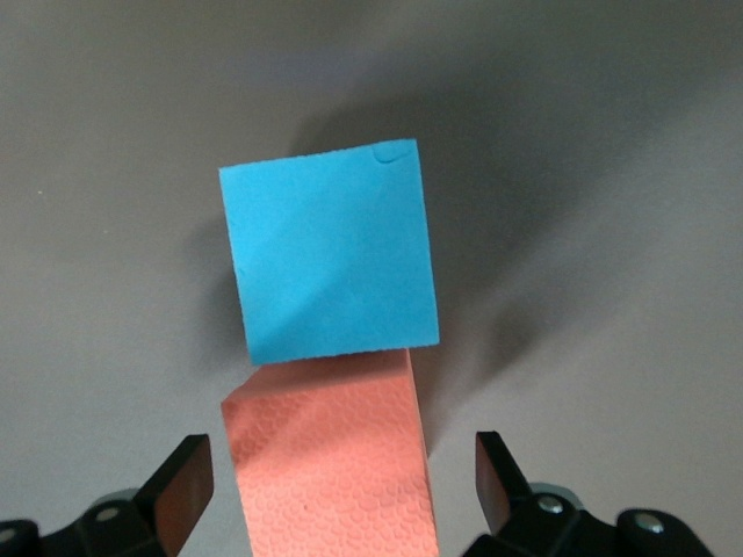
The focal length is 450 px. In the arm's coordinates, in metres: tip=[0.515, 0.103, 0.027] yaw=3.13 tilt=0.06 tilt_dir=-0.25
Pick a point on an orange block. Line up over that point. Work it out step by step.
Orange block: at (331, 457)
Going straight down, the gripper lands at: (344, 443)
Error right in the picture ≈ 0.000 m
Error up in the picture ≈ 0.008 m (measured in the arm's xy plane; from this camera angle, the point appears below the landing spot)
Picture right, in the arm's axes = (cos(yaw), sin(yaw)) = (cos(3.13), sin(3.13)) = (-1.000, 0.012)
Picture up, in the arm's axes = (-sin(yaw), cos(yaw)) = (-0.012, -1.000)
Move = error right * picture right + error up * picture up = 0.000 * (-1.000, 0.012) + 0.008 * (-0.012, -1.000) = (0.000, -0.008) m
Goal = tip + move = (0.515, 0.103) + (0.000, -0.008) = (0.515, 0.095) m
Distance to move = sqrt(0.000^2 + (-0.008)^2) = 0.008 m
Lined up before the move (within 0.02 m)? 0.008 < 0.02, so yes
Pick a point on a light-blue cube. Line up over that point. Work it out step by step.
Light-blue cube: at (331, 261)
Going straight down, the gripper lands at: (344, 443)
Error right in the picture ≈ 0.001 m
Error up in the picture ≈ 0.068 m
Picture right, in the arm's axes = (cos(yaw), sin(yaw)) = (cos(3.13), sin(3.13)) = (-1.000, 0.012)
Picture up, in the arm's axes = (-sin(yaw), cos(yaw)) = (-0.012, -1.000)
Move = error right * picture right + error up * picture up = 0.001 * (-1.000, 0.012) + 0.068 * (-0.012, -1.000) = (-0.002, -0.068) m
Goal = tip + move = (0.515, 0.103) + (-0.002, -0.068) = (0.513, 0.035) m
Distance to move = sqrt((-0.002)^2 + (-0.068)^2) = 0.068 m
Lined up before the move (within 0.02 m)? 0.068 >= 0.02, so no
